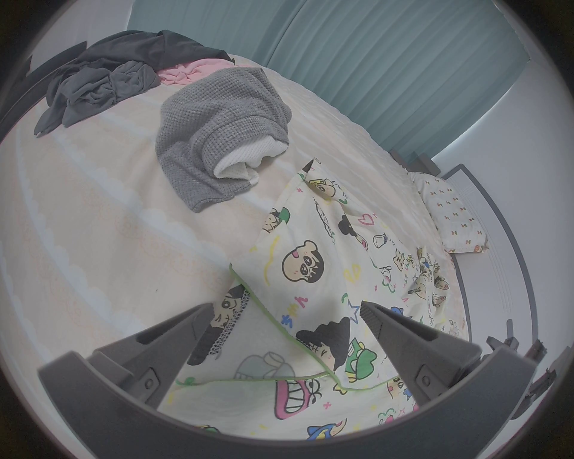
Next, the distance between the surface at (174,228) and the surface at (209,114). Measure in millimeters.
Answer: approx. 98 mm
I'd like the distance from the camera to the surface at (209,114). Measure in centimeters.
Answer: approx. 10.2 cm
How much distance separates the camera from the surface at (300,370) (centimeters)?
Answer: approx. 9.4 cm
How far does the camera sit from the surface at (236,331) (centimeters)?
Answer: approx. 9.3 cm
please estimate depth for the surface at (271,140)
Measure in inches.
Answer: approx. 5.9 in
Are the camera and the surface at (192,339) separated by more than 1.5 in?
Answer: yes
